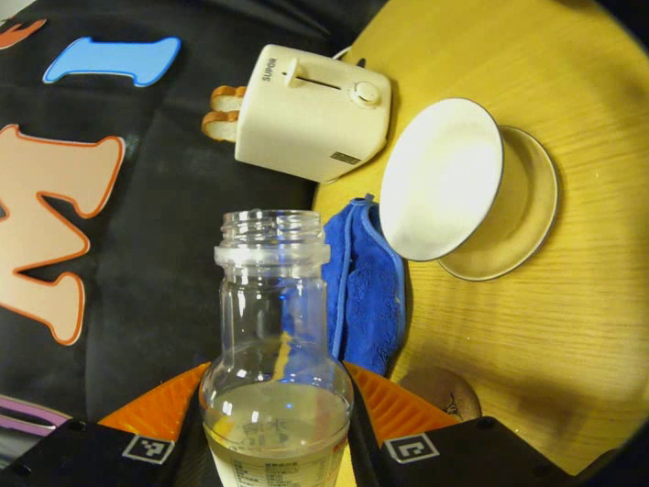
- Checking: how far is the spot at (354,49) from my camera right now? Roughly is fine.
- About 47 cm.
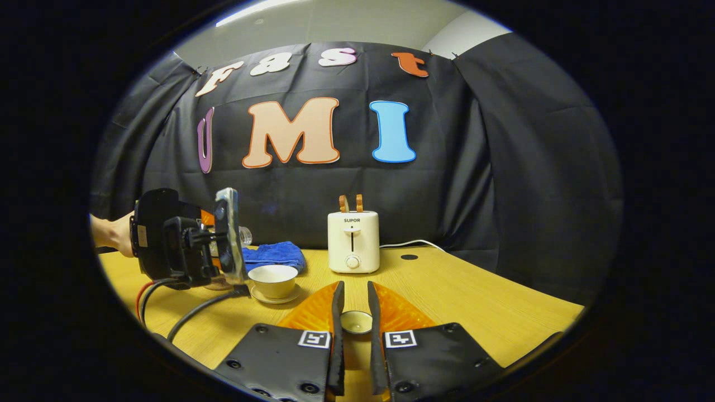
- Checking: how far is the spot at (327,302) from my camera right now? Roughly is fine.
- About 10 cm.
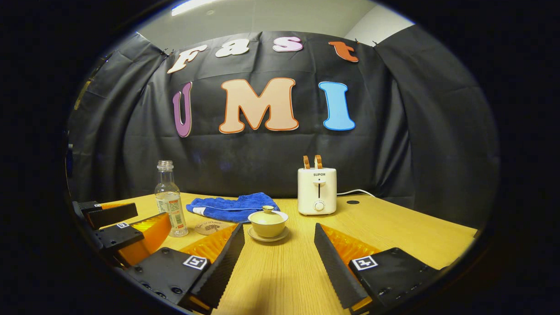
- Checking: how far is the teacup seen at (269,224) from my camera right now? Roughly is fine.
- About 27 cm.
